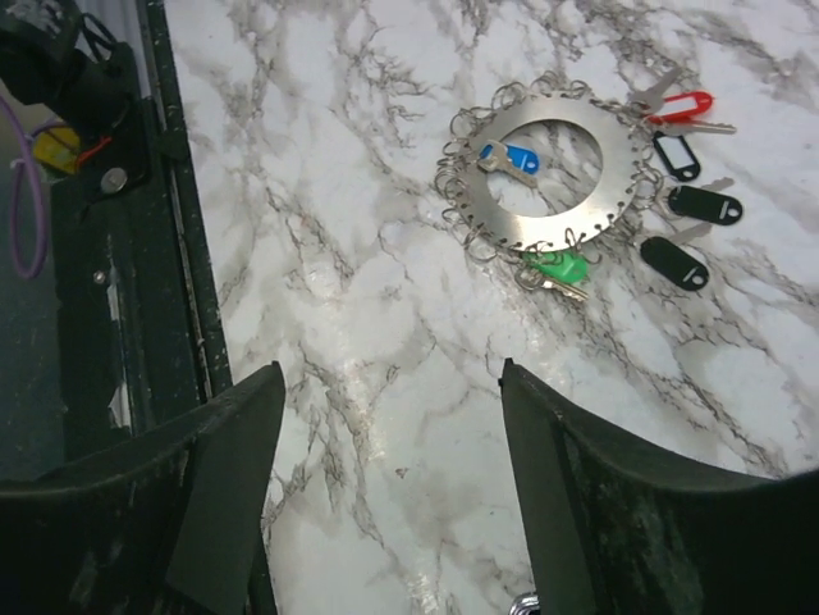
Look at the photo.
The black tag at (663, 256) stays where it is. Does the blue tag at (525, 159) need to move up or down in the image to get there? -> down
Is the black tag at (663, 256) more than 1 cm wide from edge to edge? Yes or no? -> yes
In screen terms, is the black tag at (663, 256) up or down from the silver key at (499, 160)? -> down
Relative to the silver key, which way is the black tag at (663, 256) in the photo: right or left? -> right
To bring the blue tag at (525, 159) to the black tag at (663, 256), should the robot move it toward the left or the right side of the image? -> right
